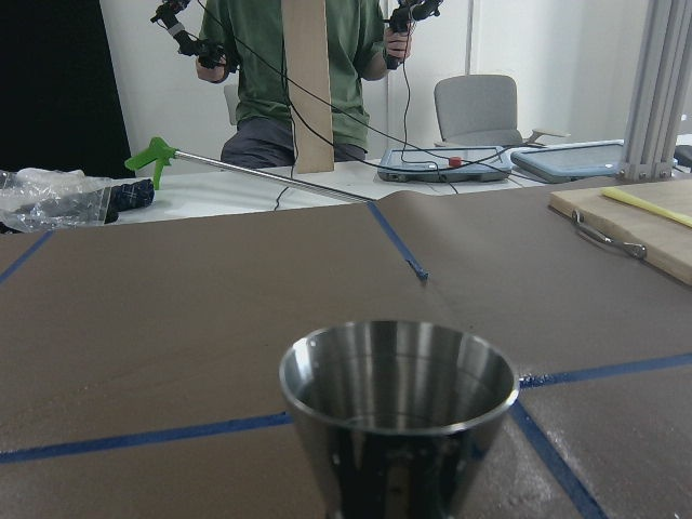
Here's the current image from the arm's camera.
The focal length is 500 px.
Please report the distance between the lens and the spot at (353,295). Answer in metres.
0.410 metres

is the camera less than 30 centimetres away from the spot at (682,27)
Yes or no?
No

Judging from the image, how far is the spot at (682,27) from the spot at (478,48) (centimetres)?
210.1 centimetres

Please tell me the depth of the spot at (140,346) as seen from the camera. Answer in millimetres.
357 millimetres

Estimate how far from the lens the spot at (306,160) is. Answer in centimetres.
125.3 centimetres

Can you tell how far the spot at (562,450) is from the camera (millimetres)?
254 millimetres

